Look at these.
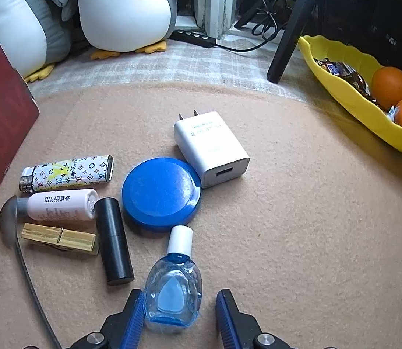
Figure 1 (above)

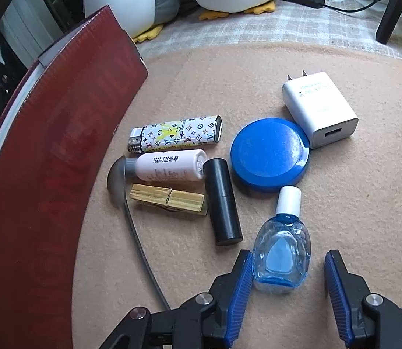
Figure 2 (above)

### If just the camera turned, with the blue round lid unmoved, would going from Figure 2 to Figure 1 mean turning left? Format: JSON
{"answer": "no"}

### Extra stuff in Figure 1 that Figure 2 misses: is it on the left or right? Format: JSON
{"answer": "right"}

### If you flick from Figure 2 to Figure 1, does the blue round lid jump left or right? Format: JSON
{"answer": "left"}

